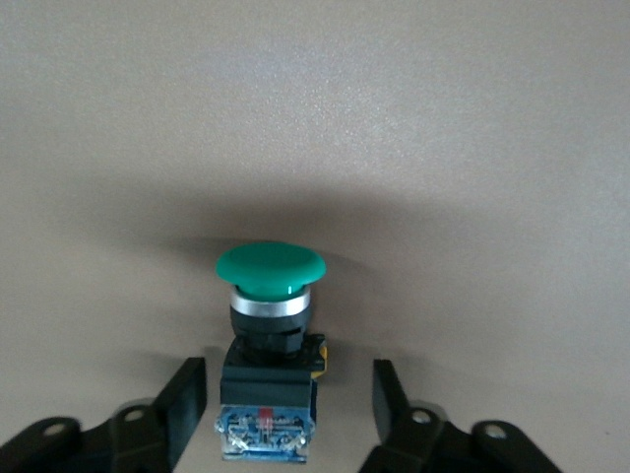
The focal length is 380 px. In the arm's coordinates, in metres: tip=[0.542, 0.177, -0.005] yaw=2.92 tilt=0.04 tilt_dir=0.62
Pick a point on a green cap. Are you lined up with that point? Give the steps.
Green cap: pixel (270, 271)
Spot straight below the gripper: (292, 376)
Error right in the image ≈ -0.004 m
Error up in the image ≈ 0.053 m
Image right, in the arm's axes = (cos(yaw), sin(yaw)) = (cos(2.92), sin(2.92)) = (-0.976, 0.220)
Image up, in the arm's axes = (-sin(yaw), cos(yaw)) = (-0.220, -0.976)
Move = error right · image right + error up · image up = -0.004 · (-0.976, 0.220) + 0.053 · (-0.220, -0.976) = (-0.008, -0.053) m
New position = tip + move = (0.542, 0.177) + (-0.008, -0.053) = (0.534, 0.124) m
Distance to move = √((-0.008)² + (-0.053)²) = 0.054 m
Lined up (within 0.02 m)? 0.054 ≥ 0.02, so no
